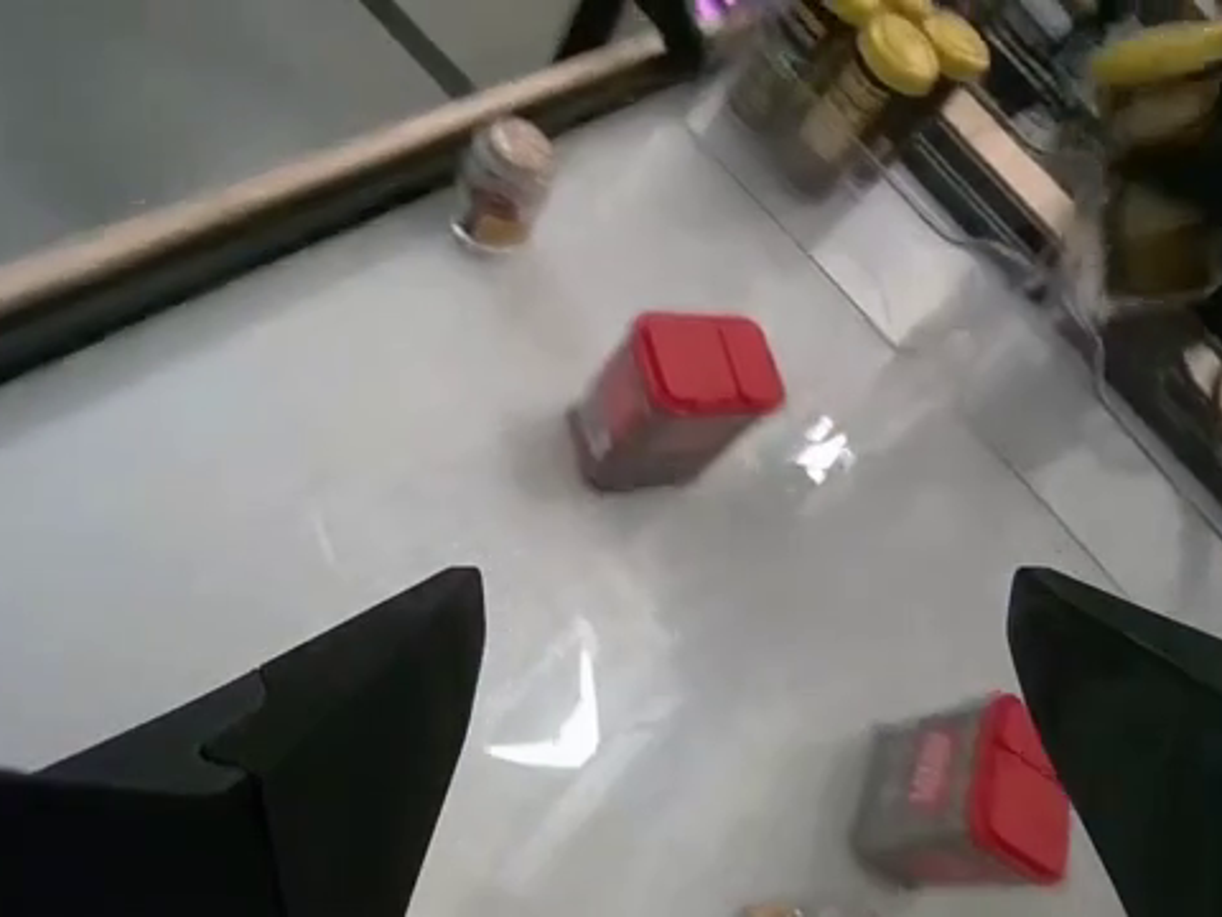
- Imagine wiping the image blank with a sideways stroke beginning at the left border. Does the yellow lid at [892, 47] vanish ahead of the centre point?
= no
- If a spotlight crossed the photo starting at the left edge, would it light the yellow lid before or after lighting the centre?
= after
